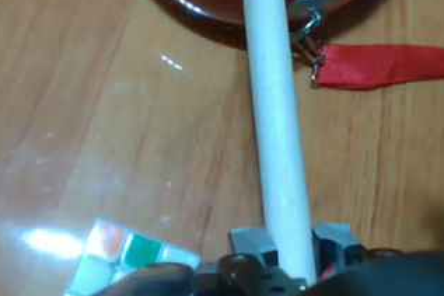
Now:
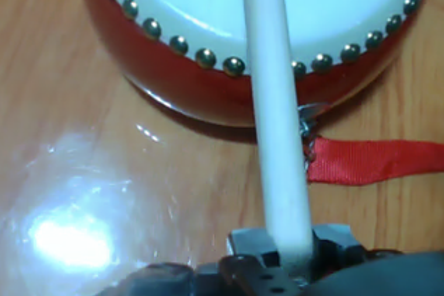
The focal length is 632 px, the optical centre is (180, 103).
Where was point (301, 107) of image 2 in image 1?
out of view
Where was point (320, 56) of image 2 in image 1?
out of view
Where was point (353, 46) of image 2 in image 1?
out of view
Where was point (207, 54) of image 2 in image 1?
out of view
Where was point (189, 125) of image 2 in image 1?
[207, 36]
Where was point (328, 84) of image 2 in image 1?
out of view
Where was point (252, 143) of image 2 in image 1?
hidden
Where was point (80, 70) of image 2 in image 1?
out of view
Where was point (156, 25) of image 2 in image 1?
out of view
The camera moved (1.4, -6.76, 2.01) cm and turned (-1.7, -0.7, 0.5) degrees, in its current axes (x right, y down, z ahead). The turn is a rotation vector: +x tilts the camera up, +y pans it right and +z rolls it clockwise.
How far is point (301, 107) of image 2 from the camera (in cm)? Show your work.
In image 1: out of view, so can't triangulate
Depth ≈ 29.9 cm
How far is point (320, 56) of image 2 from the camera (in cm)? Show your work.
In image 1: out of view, so can't triangulate
Depth ≈ 27.4 cm
